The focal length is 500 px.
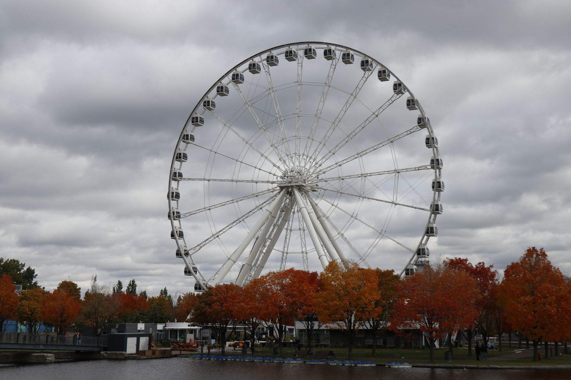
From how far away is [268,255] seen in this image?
174ft

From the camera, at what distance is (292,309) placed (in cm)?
5019

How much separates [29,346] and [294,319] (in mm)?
36220

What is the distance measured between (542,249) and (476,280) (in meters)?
9.62

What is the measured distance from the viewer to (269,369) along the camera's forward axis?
126ft

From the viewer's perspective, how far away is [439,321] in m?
41.5

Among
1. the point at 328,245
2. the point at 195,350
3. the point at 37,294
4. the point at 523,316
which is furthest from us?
the point at 37,294

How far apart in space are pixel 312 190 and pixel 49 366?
29.1 metres

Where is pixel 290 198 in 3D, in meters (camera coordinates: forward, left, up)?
(52.62, -0.50, -0.87)

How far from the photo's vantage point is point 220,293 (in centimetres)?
5562

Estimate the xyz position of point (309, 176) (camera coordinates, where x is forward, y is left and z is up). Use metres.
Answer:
(51.12, -2.50, 1.35)

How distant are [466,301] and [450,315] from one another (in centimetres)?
307

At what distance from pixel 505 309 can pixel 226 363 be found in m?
25.4

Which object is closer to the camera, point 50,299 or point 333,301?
point 333,301

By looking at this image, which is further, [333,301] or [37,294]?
[37,294]

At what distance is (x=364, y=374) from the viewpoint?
33.6 meters

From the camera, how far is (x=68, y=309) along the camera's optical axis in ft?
252

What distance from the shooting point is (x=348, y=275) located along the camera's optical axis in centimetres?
4566

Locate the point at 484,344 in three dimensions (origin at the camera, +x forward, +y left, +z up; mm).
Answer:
(48312, -19160, -14910)

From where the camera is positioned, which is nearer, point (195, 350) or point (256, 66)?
point (256, 66)

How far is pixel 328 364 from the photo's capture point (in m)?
41.7

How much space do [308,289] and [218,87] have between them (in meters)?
23.7

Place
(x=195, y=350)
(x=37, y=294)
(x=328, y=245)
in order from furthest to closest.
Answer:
(x=37, y=294) → (x=195, y=350) → (x=328, y=245)
